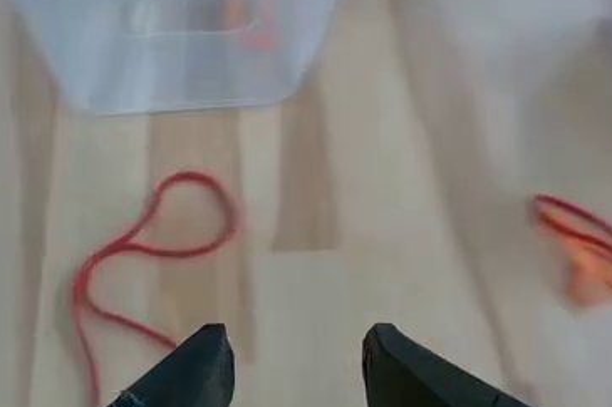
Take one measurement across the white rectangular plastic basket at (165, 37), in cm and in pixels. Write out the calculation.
Real span ≈ 12.5 cm
Opposite edges: (34, 37), (322, 37)
Span in pixels = 322 - 34 = 288 px
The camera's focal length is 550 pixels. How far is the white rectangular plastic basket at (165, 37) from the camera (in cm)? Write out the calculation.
Depth = focal length * real span / span in pixels = 550 * 12.5 / 288 = 23.9 cm
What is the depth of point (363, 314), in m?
0.229
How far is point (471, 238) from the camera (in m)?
0.250
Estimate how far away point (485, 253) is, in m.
0.247
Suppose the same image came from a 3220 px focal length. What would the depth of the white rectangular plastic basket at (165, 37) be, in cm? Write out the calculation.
Depth = focal length * real span / span in pixels = 3220 * 12.5 / 288 = 139.8 cm
